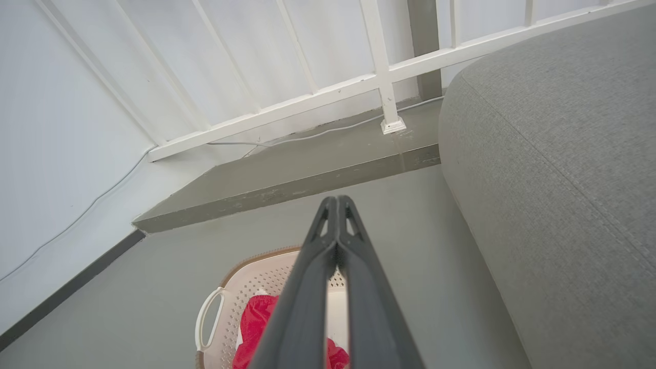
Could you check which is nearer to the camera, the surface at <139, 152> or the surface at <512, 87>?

That's the surface at <512, 87>.

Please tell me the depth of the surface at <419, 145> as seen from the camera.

Looks like 713mm.

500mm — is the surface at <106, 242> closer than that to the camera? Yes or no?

No.

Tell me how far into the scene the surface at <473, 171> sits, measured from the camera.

The depth is 356mm.

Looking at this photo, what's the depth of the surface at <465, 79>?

I'd estimate 403mm.

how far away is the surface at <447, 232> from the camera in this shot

Around 561mm.

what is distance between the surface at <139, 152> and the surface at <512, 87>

approx 1079mm

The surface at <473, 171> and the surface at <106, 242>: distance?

It comes to 1205mm.

